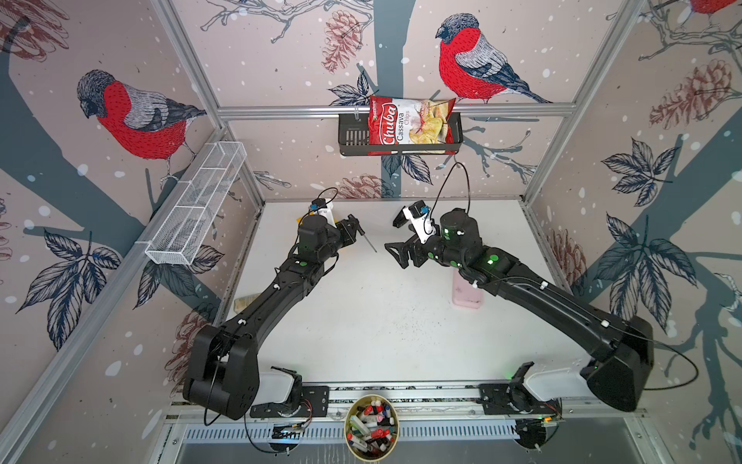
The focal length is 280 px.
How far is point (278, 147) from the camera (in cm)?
108.0
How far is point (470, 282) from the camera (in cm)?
54.7
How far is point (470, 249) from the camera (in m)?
0.554
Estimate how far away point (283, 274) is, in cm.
59.4
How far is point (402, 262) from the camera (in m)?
0.650
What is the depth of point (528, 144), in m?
1.077
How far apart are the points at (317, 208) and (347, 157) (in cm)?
45.2
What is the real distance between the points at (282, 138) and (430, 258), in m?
0.740
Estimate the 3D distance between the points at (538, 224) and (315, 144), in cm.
98.2
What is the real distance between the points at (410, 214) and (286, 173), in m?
0.734
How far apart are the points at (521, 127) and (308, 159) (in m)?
0.816
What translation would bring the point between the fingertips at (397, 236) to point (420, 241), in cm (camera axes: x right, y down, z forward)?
4.7, 0.7, -9.6
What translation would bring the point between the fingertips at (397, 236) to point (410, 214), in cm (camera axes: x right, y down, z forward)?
2.4, -5.4, -9.8
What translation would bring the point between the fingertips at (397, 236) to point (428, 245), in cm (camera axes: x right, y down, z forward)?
6.3, 1.6, -9.8
